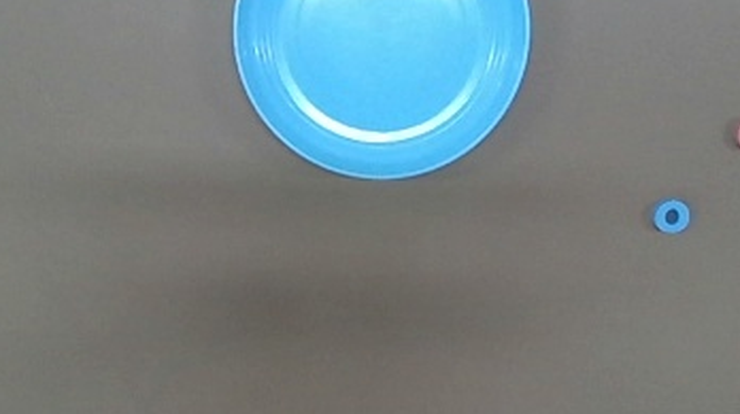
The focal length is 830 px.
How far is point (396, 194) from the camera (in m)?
0.594
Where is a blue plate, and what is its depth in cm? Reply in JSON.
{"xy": [379, 3], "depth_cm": 56.5}
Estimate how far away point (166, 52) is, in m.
0.575
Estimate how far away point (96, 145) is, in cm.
58.6
